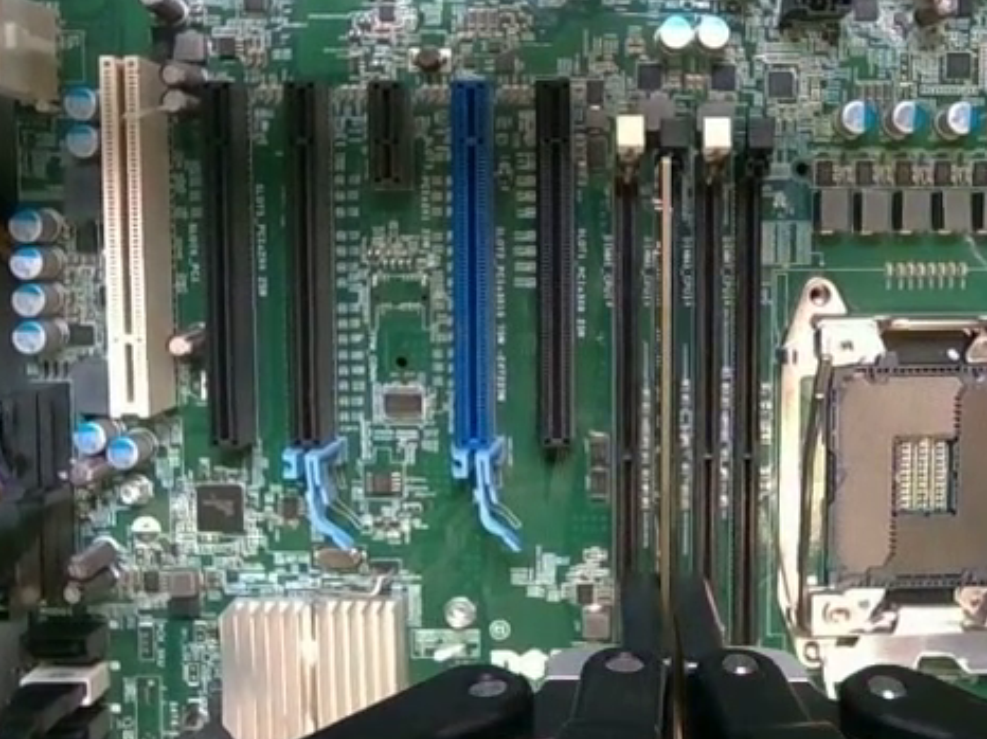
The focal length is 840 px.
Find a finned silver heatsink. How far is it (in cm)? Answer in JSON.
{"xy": [303, 661], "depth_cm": 21.1}
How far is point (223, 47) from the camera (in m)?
0.209
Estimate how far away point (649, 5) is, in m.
0.212
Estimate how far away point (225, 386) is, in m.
0.208
